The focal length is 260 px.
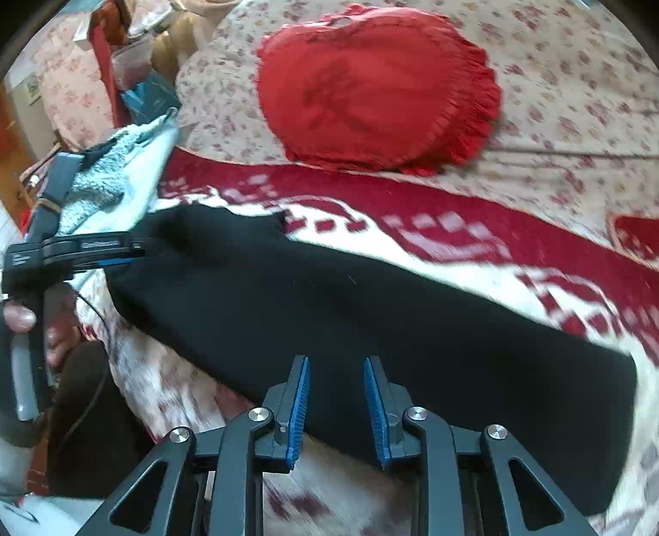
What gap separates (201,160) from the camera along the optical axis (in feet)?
1.679

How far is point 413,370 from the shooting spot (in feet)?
0.442

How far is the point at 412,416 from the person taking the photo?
0.070 meters

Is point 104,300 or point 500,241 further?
point 104,300

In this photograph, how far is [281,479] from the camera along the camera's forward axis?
0.125m

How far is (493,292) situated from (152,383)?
0.998ft

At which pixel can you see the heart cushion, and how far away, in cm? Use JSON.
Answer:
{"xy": [373, 95], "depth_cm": 32.3}

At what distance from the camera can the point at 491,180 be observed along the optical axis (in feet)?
1.220

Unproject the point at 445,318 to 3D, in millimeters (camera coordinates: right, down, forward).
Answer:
(69, 29, 144)

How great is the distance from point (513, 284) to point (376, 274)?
112 mm

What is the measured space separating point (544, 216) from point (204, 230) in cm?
42.2

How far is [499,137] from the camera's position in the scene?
1.074 ft

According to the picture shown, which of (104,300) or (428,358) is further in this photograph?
(104,300)

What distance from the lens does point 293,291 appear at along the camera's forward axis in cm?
17.9

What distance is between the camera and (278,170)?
1.273ft

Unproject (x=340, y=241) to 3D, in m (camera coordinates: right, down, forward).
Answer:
(0.010, -0.024, 0.239)

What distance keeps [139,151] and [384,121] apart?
561 mm

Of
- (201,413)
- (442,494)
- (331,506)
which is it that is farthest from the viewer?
(201,413)
